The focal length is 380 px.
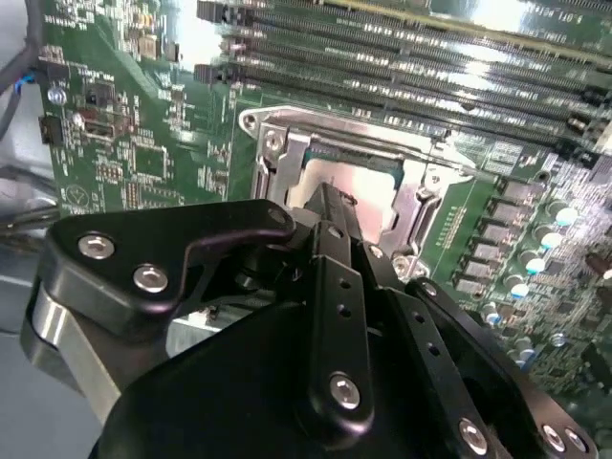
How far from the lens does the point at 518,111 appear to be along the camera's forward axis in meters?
0.146

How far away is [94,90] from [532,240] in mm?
209

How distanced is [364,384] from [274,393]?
0.016m

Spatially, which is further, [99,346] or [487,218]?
[487,218]

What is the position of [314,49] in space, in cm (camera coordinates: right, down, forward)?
(0.4, -6.9, 14.5)

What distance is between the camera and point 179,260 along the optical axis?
7.7 centimetres

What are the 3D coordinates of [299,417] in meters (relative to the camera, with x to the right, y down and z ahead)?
(-0.001, 0.031, 0.061)

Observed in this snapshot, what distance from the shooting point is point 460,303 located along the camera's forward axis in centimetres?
19.8

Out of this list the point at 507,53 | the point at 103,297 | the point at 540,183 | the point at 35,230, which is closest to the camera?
the point at 103,297

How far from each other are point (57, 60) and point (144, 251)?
0.453 feet

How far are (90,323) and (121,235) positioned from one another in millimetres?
18

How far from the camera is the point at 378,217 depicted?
17.2 centimetres

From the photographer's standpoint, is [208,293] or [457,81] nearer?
[208,293]

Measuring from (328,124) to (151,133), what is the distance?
8.2 centimetres

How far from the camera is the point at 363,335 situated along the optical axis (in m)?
0.078

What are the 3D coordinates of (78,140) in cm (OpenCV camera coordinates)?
(-10.8, -4.2, 18.0)

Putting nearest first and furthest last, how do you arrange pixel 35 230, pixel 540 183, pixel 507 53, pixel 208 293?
pixel 208 293, pixel 507 53, pixel 540 183, pixel 35 230

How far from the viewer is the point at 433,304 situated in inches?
4.38

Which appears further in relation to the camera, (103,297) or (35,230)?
(35,230)

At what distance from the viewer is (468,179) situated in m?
0.164

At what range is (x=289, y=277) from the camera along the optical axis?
0.111m

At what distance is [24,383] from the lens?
0.567 ft

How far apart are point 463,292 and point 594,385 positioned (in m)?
0.096
